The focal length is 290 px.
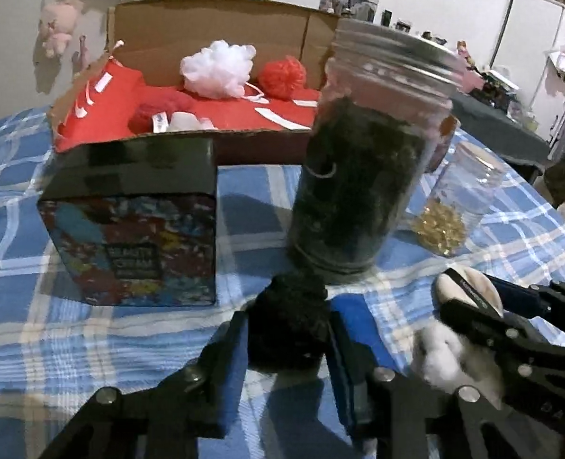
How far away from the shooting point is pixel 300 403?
0.104m

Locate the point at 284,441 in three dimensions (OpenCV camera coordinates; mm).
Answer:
(1, 82, 91)

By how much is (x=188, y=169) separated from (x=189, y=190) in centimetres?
1.3

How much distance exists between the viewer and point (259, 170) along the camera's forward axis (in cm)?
20.4

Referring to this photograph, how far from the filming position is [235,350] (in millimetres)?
90

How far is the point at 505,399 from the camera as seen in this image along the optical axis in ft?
0.279

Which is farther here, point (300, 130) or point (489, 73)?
point (489, 73)

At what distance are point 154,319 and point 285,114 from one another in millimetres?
281

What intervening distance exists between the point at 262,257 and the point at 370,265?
60 millimetres

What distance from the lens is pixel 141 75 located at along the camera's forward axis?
1.103 ft

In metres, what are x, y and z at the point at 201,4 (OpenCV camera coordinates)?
(-0.112, -0.312, 0.301)

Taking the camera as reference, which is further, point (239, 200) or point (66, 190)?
point (239, 200)

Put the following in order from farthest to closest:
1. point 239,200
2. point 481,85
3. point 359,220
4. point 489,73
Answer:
point 489,73, point 481,85, point 239,200, point 359,220

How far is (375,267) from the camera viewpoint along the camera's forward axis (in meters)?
0.168

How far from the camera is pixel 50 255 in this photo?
13.0 centimetres

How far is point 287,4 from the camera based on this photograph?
1.098 ft

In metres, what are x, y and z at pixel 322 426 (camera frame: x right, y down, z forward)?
(0.016, 0.080, 0.097)

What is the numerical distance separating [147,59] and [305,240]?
1.209 feet

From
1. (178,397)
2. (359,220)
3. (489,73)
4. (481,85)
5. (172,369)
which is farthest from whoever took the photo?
(489,73)

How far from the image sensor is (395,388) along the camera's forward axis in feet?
0.217

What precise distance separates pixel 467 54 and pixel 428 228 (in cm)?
176.4

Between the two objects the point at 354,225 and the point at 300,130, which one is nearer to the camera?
the point at 354,225

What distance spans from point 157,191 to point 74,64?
130.0 cm
